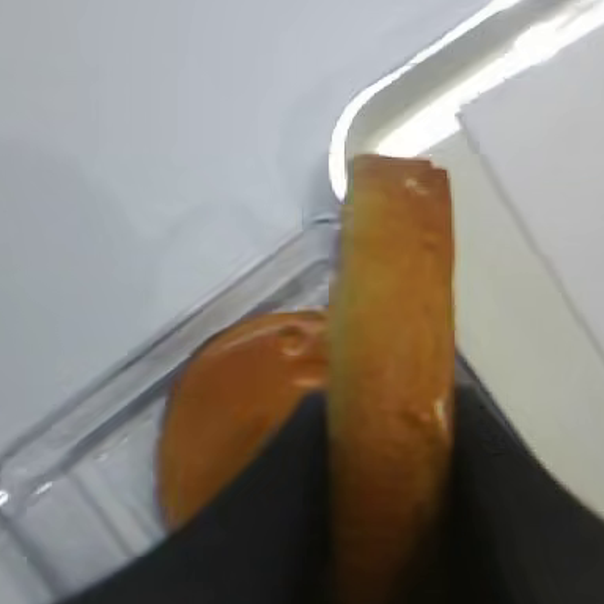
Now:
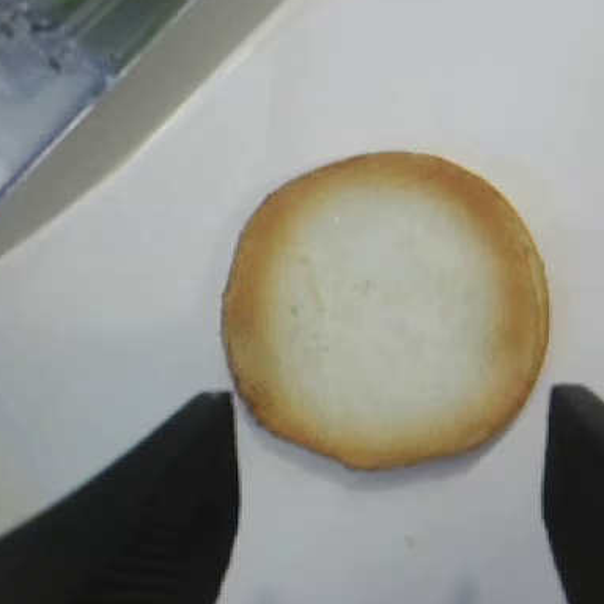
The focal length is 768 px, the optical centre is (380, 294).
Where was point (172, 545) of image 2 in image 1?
on the gripper
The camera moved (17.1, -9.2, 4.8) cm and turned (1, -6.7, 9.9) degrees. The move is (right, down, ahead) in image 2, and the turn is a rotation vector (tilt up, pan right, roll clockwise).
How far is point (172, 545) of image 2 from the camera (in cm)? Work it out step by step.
Same point in image 1: it moves with the camera, so can't triangulate
Depth ≈ 9.0 cm
